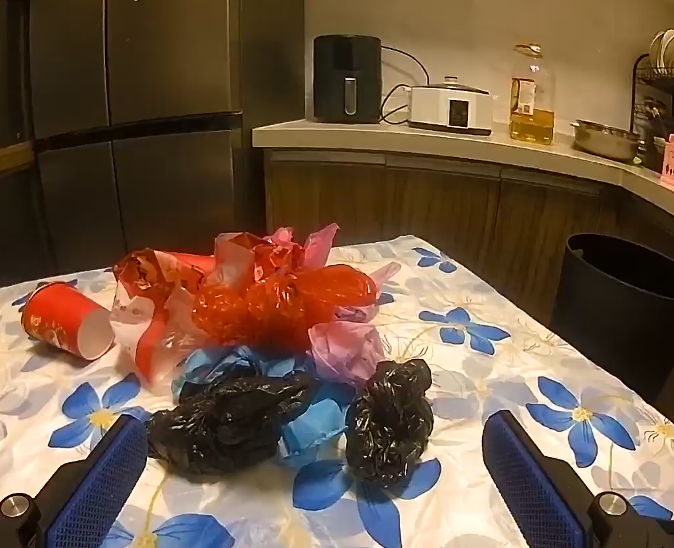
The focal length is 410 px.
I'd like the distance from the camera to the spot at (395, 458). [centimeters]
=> 24.2 centimeters
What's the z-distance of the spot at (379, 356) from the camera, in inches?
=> 13.1 inches
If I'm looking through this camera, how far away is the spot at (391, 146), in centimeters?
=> 97.4 centimeters
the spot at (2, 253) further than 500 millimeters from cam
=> Yes
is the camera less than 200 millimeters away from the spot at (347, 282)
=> No
